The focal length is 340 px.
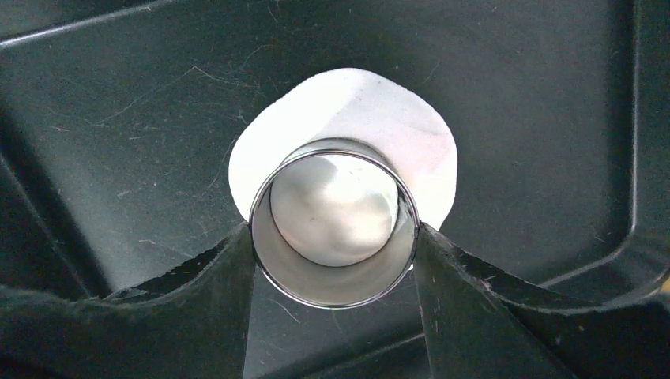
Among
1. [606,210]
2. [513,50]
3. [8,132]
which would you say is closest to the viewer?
[8,132]

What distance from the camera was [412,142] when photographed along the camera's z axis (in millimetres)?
159

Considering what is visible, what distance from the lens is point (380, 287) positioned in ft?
0.467

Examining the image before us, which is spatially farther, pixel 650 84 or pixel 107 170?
pixel 650 84

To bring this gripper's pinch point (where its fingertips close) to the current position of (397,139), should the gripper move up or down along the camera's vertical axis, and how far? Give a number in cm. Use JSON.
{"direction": "up", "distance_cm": 4.1}

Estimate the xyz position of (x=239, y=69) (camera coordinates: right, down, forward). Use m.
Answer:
(-0.044, -0.054, 0.149)

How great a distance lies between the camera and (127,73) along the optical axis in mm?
142

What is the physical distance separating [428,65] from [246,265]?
126mm

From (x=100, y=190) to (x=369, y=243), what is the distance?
4.94 inches

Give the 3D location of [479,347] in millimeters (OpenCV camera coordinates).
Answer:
(32, 35, 76)

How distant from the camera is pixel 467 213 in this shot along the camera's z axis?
19.5 centimetres

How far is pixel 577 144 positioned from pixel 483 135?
0.064m

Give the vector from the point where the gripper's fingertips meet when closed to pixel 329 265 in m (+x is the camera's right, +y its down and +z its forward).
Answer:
(-0.004, 0.019, 0.017)

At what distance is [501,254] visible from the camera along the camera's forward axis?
209 millimetres

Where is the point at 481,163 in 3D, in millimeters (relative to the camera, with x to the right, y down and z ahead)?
(80, -15, 188)

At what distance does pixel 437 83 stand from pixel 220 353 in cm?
15.0

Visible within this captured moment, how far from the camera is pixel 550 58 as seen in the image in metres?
0.178

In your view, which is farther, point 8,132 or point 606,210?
point 606,210

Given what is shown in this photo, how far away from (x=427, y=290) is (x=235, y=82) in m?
0.118

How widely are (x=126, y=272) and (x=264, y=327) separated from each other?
0.076 m

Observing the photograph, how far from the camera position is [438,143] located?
16.0 cm

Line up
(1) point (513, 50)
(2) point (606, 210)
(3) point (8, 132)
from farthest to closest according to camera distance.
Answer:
1. (2) point (606, 210)
2. (1) point (513, 50)
3. (3) point (8, 132)

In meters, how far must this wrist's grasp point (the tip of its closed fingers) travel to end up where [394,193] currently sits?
0.033

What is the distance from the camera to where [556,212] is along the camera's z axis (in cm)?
20.8

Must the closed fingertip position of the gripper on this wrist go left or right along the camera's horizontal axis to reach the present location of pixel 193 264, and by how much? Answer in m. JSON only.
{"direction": "left", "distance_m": 0.041}

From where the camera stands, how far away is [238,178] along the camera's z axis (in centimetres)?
15.9
